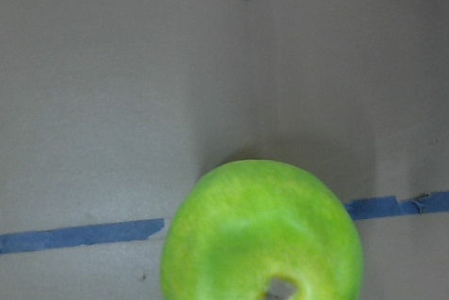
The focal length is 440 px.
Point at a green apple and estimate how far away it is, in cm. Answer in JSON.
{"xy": [260, 275], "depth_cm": 14.8}
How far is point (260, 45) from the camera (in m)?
0.192
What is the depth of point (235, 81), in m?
0.195
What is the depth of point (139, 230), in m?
0.211
